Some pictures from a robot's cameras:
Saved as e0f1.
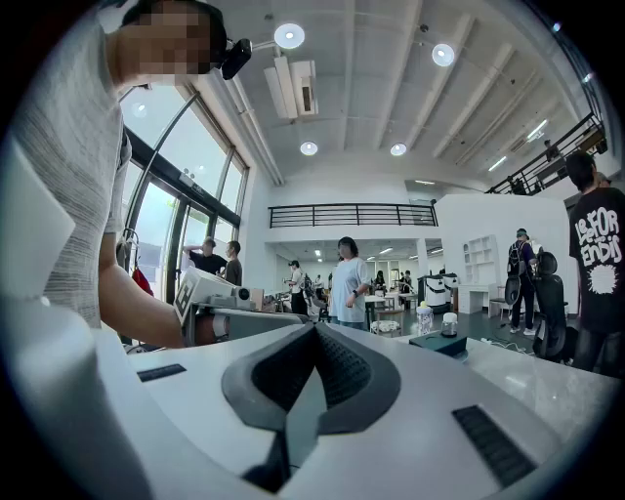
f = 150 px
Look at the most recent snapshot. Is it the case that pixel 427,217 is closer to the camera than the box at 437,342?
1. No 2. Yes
1.
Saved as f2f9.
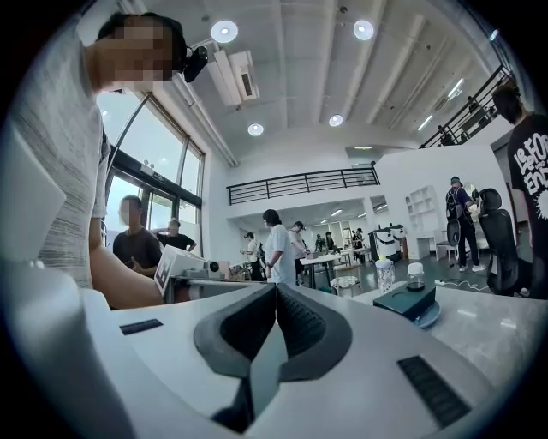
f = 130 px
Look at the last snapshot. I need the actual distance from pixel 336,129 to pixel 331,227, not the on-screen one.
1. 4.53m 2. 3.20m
1.
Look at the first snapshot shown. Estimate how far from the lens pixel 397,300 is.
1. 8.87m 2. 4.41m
2.
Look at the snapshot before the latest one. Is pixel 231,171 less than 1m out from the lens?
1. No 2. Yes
1.
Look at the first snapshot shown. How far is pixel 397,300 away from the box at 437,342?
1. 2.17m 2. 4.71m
2.
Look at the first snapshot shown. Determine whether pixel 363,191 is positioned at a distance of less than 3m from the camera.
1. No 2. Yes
1.
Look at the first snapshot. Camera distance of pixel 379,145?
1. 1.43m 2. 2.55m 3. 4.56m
3.
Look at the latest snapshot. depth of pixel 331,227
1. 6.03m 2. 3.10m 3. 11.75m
1.
